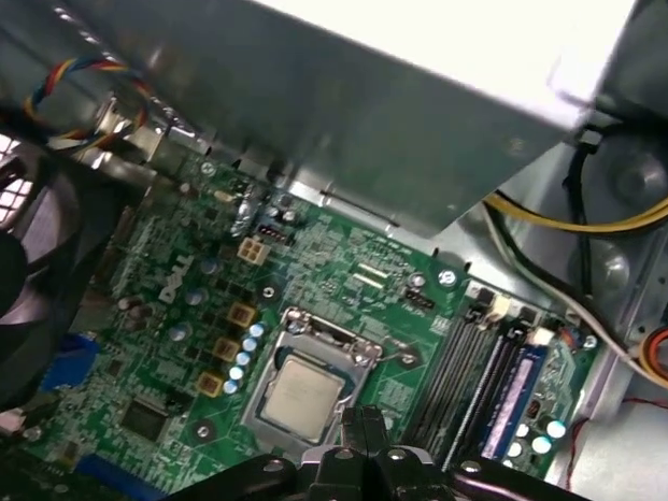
**Question:** How far away does point (195, 128) sit from the point where this was shot?
**Answer:** 21.2 cm

**Question:** Report the depth value at point (553, 349).
**Answer:** 20.0 cm

**Question:** How far does the cpu near (303, 394) lie from the point of view of this shot?
**Answer:** 20.1 cm

**Question:** What's the camera depth reading for the green motherboard near (186, 316)?
**Answer:** 21.5 cm

